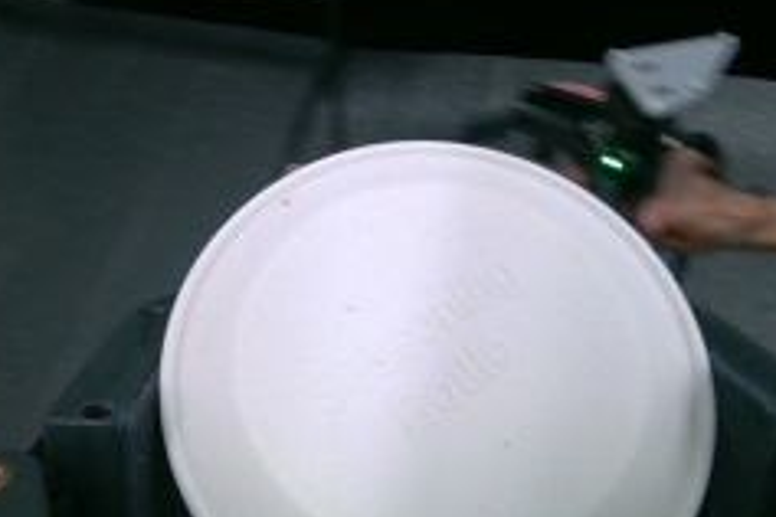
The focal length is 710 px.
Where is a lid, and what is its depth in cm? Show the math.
Location: (437, 394)
Opposite edges: (162, 404), (712, 404)
Size in pixels = 712 - 162 = 550 px
Physical size ≈ 6.3 cm
Distance from the camera = focal length · physical size / size in pixels = 710 · 6.3 / 550 = 8.1 cm
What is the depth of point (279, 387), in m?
0.082
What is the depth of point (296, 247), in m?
0.089
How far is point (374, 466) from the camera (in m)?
0.079
